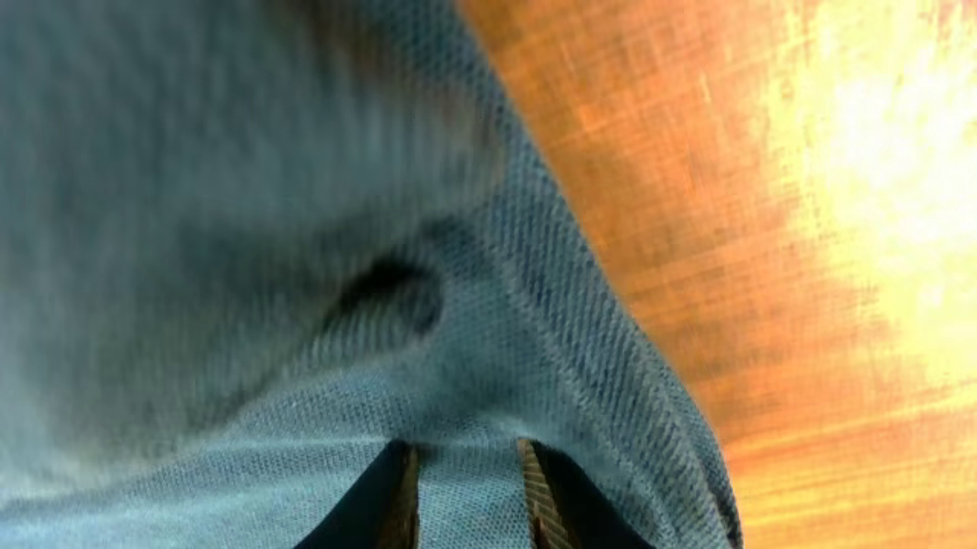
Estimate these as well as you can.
Compared with the jaws, is the blue cloth at pixel <303, 287> on the left or the right?
Left
Camera distance of the blue cloth at pixel <303, 287>?
6.6 centimeters
In the wrist-mounted camera's frame, is an up or a down shift needed to point at the blue cloth at pixel <303, 287>?
Up
